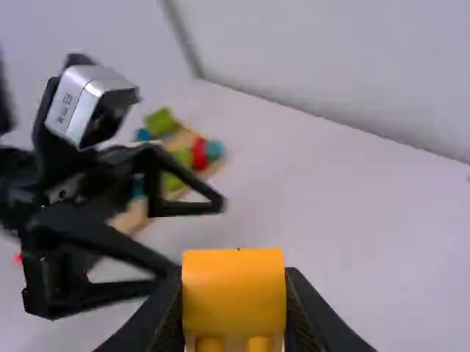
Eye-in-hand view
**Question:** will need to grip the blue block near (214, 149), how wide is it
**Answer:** 3.4 cm

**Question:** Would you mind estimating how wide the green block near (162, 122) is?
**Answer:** 6.2 cm

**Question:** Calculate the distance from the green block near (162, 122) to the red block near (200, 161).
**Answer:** 18.3 cm

